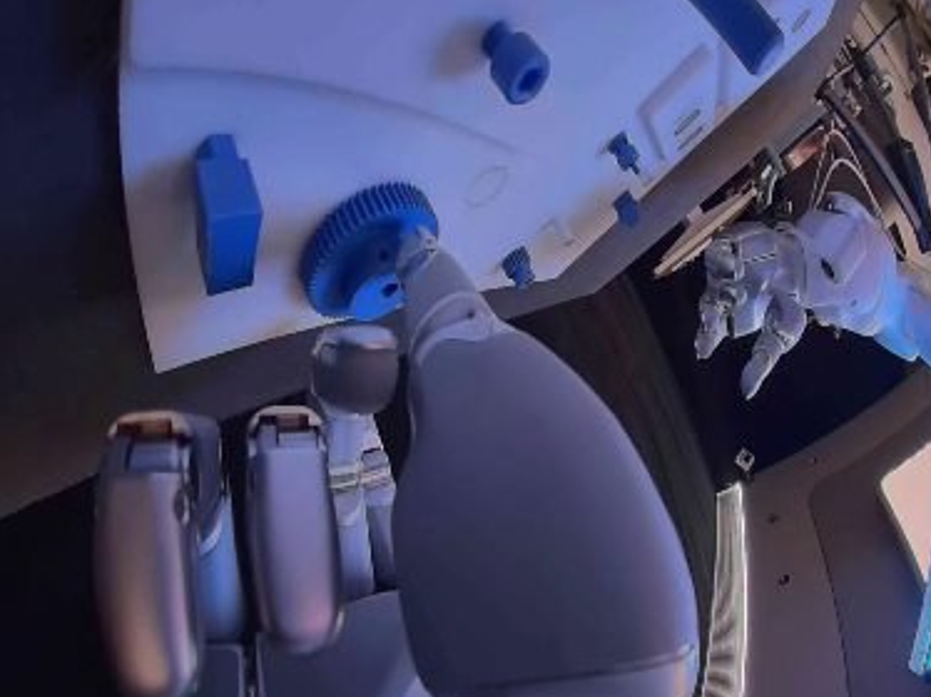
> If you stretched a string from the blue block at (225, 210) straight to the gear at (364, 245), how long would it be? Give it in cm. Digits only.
6.4
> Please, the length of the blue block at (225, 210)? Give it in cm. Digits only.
3.1
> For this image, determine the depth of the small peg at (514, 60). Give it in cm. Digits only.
6.0
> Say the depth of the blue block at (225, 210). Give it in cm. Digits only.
5.8
